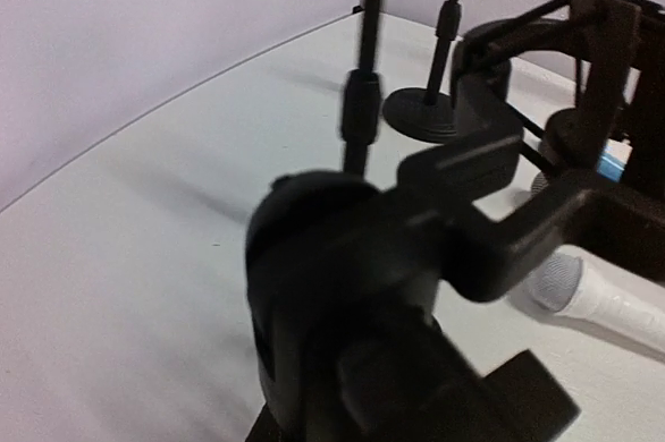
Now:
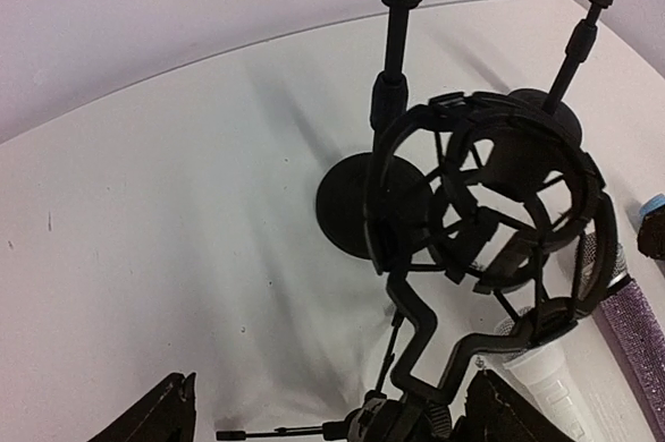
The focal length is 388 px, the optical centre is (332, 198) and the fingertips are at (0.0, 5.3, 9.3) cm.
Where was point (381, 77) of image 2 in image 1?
[356, 74]
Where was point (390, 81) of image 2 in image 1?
[367, 76]
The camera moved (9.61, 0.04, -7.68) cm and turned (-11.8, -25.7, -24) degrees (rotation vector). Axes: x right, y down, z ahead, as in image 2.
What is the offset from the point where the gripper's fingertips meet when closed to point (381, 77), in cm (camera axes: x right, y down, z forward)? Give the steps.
Same point in image 1: (356, 74)
Lens distortion: small
Without the rotation = (356, 74) rotated by (11.8, 25.7, 24) degrees = (645, 16)
Shift in x = 645 - 381 = 264 px
Pixels from centre = 645 - 332 = 313 px
Depth = (focal length * move right - pixels from centre * move ahead) / shift = (388 * 9.61 - 313 * (-7.68)) / 264 = (3728.68 - (-2403.84)) / 264 = 6132.52 / 264 = 23.2 cm
Right of the camera ≈ 3.1 cm
Down from the camera ≈ -7.5 cm
From the fingertips = (right, down, depth) - fingertips = (3.1, -7.5, 23.2) - (0.0, 5.3, 9.3) = (3.1, -12.8, 13.9) cm
If I closed now, would that point be between the fingertips? no
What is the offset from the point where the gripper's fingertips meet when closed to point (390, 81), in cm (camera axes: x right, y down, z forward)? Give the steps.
Same point in image 1: (367, 76)
Lens distortion: small
Without the rotation = (367, 76) rotated by (11.8, 25.7, 24) degrees = (660, 23)
Shift in x = 660 - 390 = 270 px
Pixels from centre = 660 - 332 = 328 px
Depth = (focal length * move right - pixels from centre * move ahead) / shift = (388 * 9.61 - 328 * (-7.68)) / 270 = (3728.68 - (-2519.04)) / 270 = 6247.72 / 270 = 23.1 cm
Right of the camera ≈ 3.6 cm
Down from the camera ≈ -7.3 cm
From the fingertips = (right, down, depth) - fingertips = (3.6, -7.3, 23.1) - (0.0, 5.3, 9.3) = (3.6, -12.6, 13.8) cm
If I closed now, would that point be between the fingertips? no
